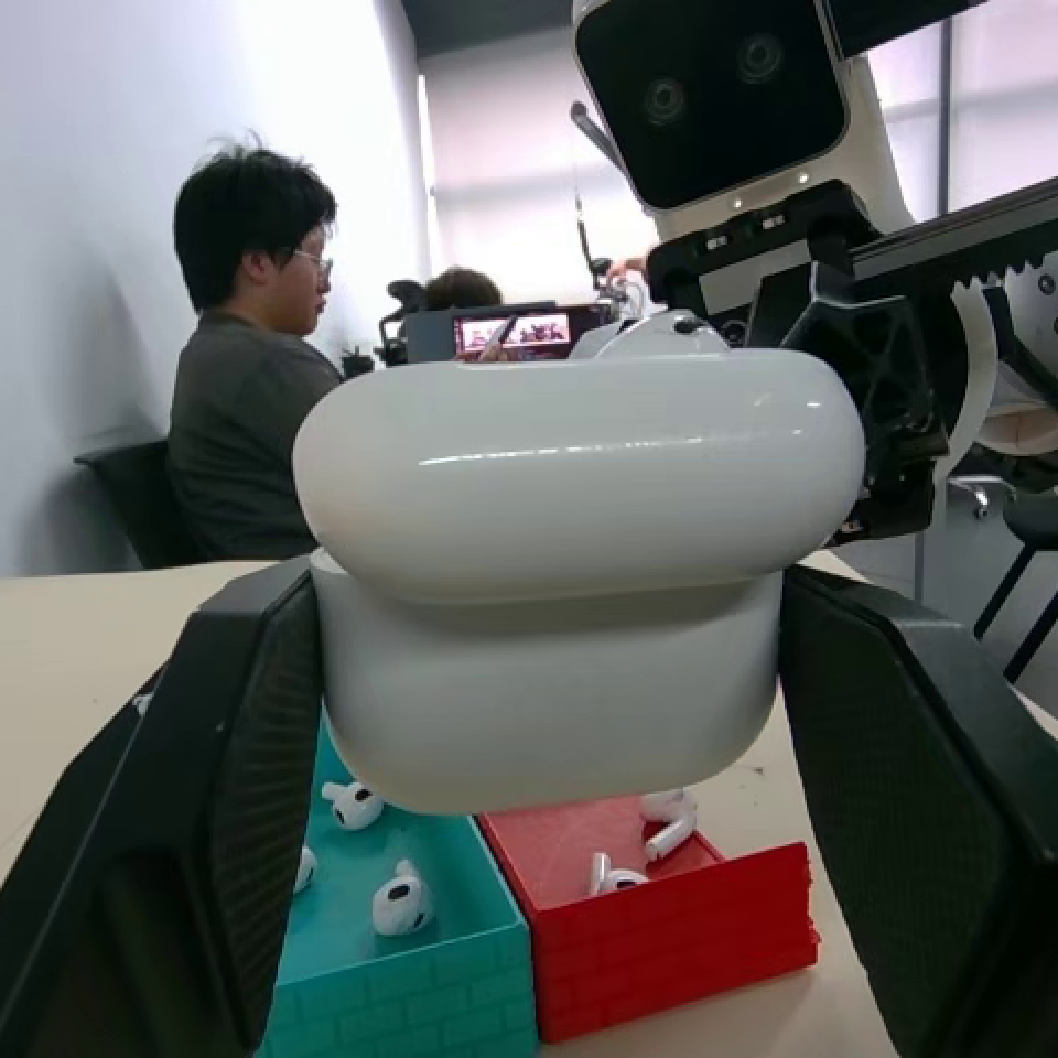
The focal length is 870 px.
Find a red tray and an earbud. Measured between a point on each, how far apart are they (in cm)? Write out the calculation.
Red tray: pixel (717, 924), depth ≈ 21.4 cm
Earbud: pixel (404, 904), depth ≈ 24.7 cm
Difference in the image plane ≈ 8.1 cm
Depth difference = 24.7 - 21.4 = 3.3 cm
Distance = sqrt(difference in the image plane^2 + depth difference^2) = sqrt(8.1^2 + 3.3^2) = 8.7 cm
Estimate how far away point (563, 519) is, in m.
0.08
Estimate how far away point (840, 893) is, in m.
0.08
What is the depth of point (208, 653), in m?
0.07
